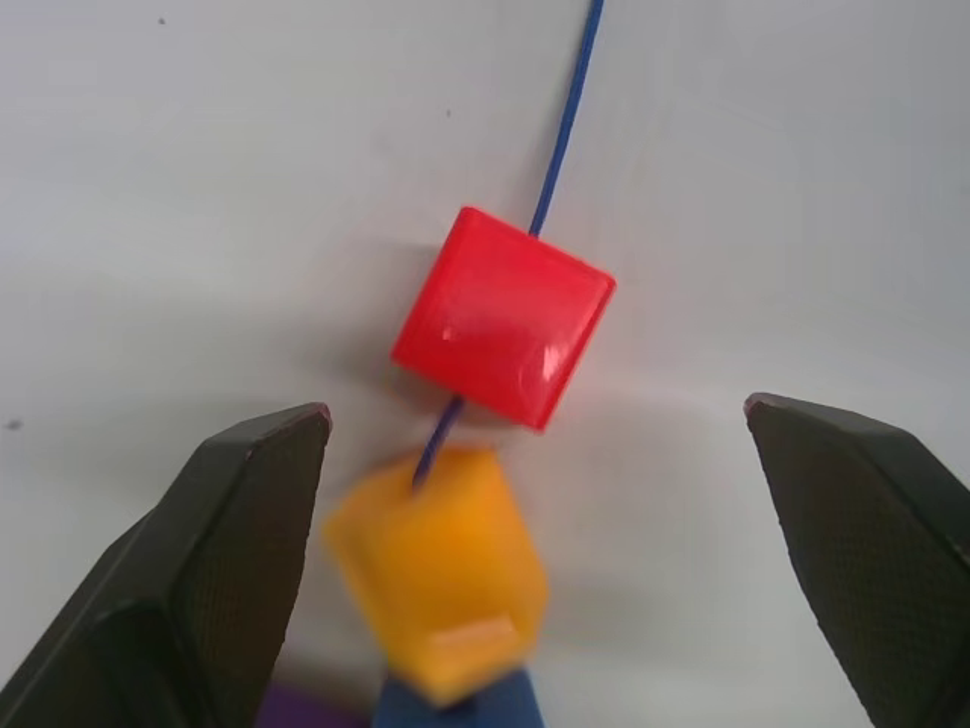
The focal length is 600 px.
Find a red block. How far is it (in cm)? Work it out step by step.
Position in the image: (503, 316)
Endpoints: (465, 396), (541, 242)
Span in pixels = √((541 − 465)² + (396 − 242)²) = 172 px
Physical span ≈ 2.7 cm
Distance = focal length × physical span / span in pixels = 600 × 2.7 / 172 = 9.4 cm
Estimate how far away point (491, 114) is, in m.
0.121
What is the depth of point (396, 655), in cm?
10.4
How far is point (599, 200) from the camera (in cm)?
12.1
